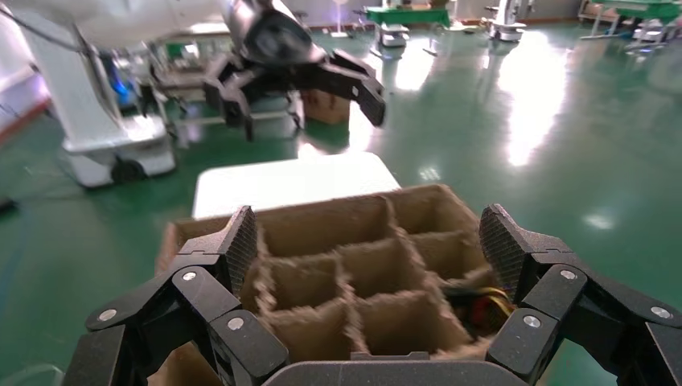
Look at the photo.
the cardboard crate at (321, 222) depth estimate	0.526 metres
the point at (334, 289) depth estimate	0.465 metres
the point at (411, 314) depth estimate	0.410 metres
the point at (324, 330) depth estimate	0.387 metres
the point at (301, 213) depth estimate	0.512 metres
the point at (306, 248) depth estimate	0.539 metres
